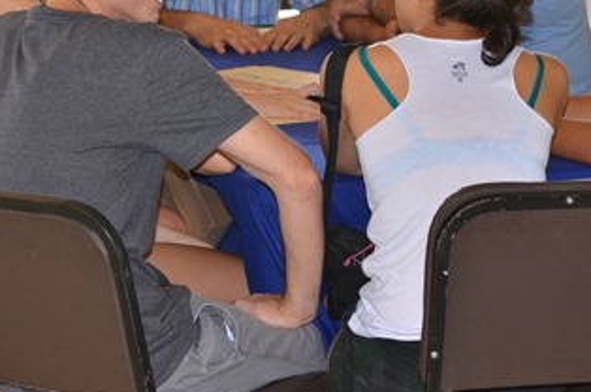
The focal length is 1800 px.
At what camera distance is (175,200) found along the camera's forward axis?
3417 mm

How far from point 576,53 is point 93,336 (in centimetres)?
173

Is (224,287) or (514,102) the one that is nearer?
(514,102)

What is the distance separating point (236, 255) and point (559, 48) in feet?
3.12

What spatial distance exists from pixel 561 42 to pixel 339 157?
3.78 feet

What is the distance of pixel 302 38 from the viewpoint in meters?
3.96

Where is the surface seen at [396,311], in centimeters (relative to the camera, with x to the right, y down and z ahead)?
(15, 17, 267)

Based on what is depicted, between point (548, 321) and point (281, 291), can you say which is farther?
point (281, 291)

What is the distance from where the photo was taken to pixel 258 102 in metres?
3.23

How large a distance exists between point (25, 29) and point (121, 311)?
438 millimetres

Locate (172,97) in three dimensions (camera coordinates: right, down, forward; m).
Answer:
(-0.17, -0.13, 2.43)

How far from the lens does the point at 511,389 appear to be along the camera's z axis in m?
2.59

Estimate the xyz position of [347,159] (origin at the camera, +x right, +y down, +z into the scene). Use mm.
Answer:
(80, -57, 2794)

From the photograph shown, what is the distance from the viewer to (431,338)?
2.43 metres

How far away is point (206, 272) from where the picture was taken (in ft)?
10.4

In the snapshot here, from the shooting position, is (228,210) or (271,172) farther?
(228,210)

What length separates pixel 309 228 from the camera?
2581mm

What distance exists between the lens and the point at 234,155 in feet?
8.18

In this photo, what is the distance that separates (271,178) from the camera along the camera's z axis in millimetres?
2529

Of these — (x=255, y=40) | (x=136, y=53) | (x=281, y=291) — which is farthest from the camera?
(x=255, y=40)

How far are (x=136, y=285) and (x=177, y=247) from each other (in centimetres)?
72

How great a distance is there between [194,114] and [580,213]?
1.76 ft

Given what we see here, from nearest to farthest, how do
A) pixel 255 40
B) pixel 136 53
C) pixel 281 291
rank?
1. pixel 136 53
2. pixel 281 291
3. pixel 255 40
